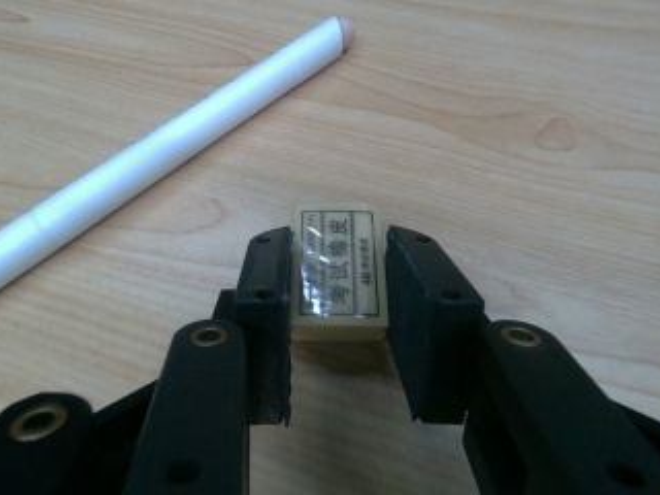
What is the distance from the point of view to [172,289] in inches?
4.68

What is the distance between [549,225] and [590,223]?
0.45 inches

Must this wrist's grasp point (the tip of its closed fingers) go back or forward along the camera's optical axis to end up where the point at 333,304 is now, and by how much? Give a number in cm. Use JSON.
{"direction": "back", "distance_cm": 2.5}

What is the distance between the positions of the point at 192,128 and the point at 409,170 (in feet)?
0.219

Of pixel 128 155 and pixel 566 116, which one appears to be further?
pixel 566 116

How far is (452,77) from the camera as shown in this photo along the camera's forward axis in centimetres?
15.8

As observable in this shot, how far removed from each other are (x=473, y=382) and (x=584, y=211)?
0.082 meters

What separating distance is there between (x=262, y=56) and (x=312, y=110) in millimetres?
33

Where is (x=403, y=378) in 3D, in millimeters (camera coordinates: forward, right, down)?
(98, 16, 28)

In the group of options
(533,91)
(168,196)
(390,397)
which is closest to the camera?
(390,397)

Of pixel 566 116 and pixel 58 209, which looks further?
pixel 566 116

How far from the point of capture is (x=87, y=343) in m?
0.111

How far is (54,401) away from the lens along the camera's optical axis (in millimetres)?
58

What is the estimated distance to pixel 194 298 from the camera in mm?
118

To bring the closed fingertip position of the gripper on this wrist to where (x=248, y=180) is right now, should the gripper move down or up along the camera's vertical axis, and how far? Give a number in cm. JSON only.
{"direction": "up", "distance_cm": 2.7}

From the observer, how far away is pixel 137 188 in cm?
12.8

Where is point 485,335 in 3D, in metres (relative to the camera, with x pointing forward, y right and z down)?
(0.072, 0.024, 0.014)

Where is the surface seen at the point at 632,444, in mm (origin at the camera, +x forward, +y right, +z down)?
(53, 34, 22)

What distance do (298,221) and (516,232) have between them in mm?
67

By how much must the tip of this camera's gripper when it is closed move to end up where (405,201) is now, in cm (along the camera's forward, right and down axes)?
(2.1, 2.2, -2.0)

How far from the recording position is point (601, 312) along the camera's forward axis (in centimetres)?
11.9

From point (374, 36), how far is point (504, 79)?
4.9cm

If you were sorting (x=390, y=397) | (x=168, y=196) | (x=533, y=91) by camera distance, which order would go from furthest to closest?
(x=533, y=91)
(x=168, y=196)
(x=390, y=397)

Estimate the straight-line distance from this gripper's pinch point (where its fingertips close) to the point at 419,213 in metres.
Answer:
0.036

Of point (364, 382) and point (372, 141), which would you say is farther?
point (372, 141)

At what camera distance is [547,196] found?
135 mm

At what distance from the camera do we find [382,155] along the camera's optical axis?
14.1cm
